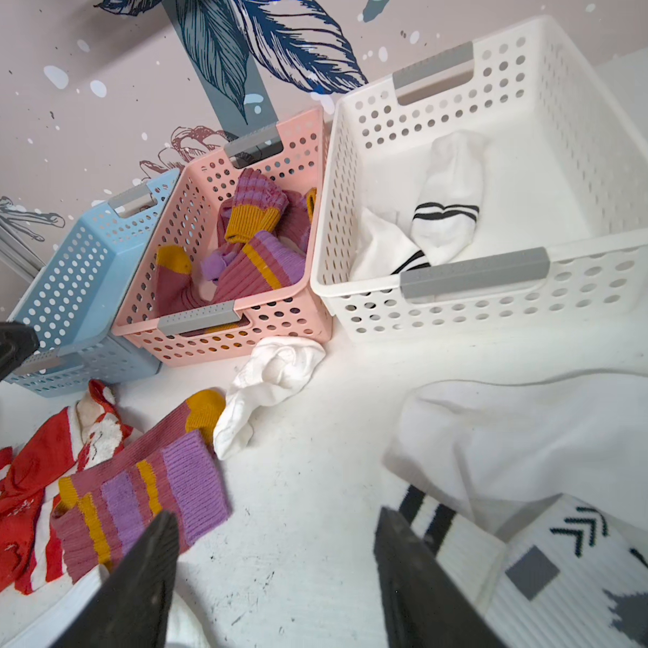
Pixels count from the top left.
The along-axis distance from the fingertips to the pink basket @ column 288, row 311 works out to two hundred eleven millimetres.
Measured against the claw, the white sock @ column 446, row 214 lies right.
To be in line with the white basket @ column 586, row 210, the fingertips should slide two hundred fifty-two millimetres right.
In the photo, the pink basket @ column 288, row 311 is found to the right of the gripper.
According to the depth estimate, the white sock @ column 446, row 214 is three hundred thirty-eight millimetres from the camera.
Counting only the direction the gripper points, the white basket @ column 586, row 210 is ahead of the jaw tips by two hundred forty-one millimetres.
